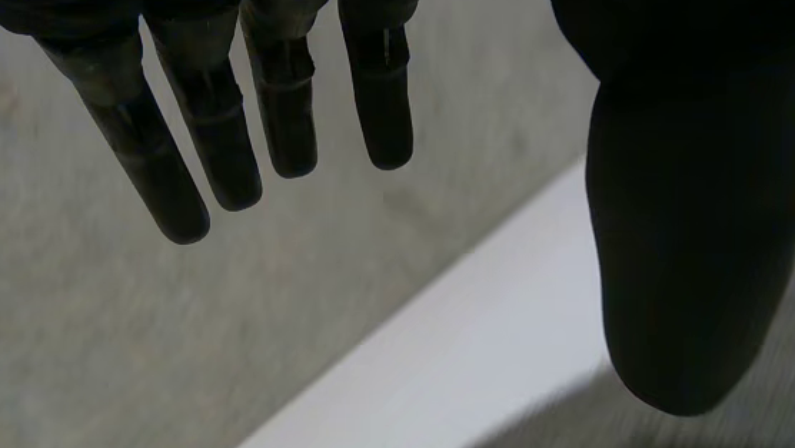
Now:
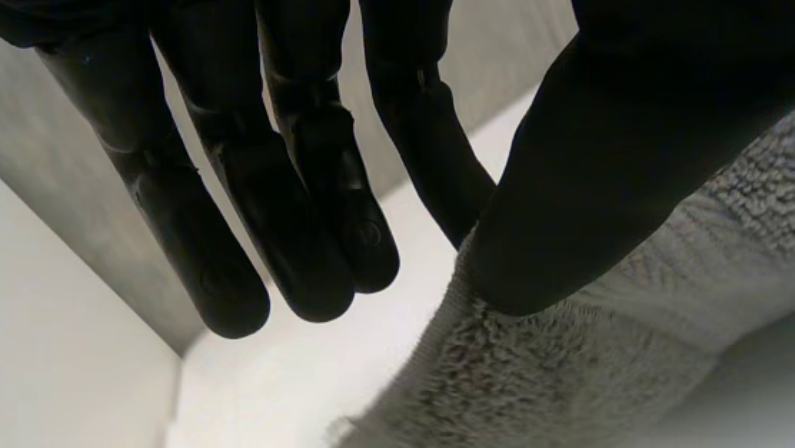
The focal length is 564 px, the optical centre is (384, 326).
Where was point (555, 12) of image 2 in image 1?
[405, 247]
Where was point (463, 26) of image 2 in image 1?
[321, 266]
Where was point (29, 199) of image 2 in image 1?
out of view
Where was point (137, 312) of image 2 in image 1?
out of view
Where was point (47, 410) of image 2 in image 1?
out of view
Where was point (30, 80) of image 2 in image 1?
out of view
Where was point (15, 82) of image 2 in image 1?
out of view
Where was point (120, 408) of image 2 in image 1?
out of view
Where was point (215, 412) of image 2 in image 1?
out of view
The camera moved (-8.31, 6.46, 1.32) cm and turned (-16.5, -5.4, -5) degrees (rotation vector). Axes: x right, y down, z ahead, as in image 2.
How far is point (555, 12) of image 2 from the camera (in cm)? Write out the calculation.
Match in image 1: (405, 247)
Lens distortion: small
With the camera's turn undone = (405, 247) rotated by (16.5, 5.4, 5) degrees = (478, 73)
Disparity in x = 478 − 555 = -77 px
Pixels from centre = 478 − 384 = 94 px
Depth = (focal length × move right − pixels from centre × move ahead) / disparity = (564 × (-8.31) − 94 × 1.32) / (-77) = (-4686.84 − 124.08) / (-77) = -4810.92 / (-77) = 62.5 cm
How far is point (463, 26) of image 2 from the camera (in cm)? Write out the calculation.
Match in image 1: (321, 266)
Lens distortion: small
With the camera's turn undone = (321, 266) rotated by (16.5, 5.4, 5) degrees = (385, 89)
Disparity in x = 385 − 463 = -78 px
Pixels from centre = 385 − 384 = 1 px
Depth = (focal length × move right − pixels from centre × move ahead) / disparity = (564 × (-8.31) − 1 × 1.32) / (-78) = (-4686.84 − 1.32) / (-78) = -4688.16 / (-78) = 60.1 cm
